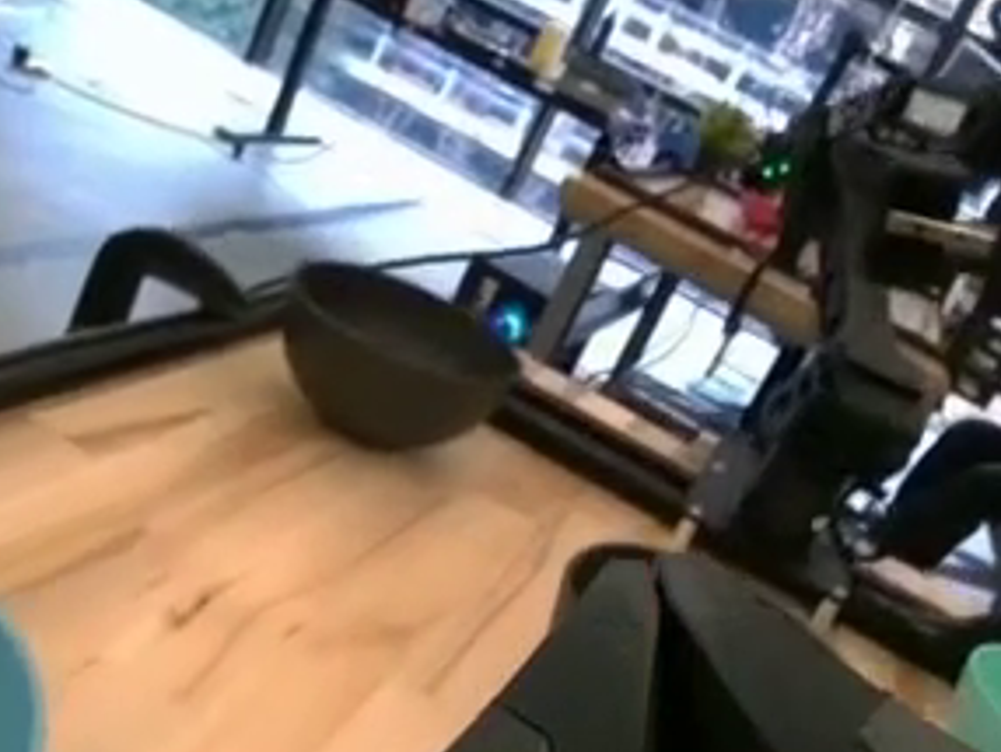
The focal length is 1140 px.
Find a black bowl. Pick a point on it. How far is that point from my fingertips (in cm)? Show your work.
Where the fingertips would meet: pixel (647, 607), depth ≈ 11.0 cm
Black bowl: pixel (404, 369), depth ≈ 63.0 cm
Forward = object depth - fingertip depth = 63.0 - 11.0 = 52.0 cm
Right of the fingertips ≈ -8.7 cm
Down from the fingertips ≈ -4.1 cm
Total distance = √(forward² + right² + down²) = √(52.0² + (-8.7)² + (-4.1)²) = 52.9 cm
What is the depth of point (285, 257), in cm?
362.9
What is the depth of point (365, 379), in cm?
63.7
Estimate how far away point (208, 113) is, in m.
4.758
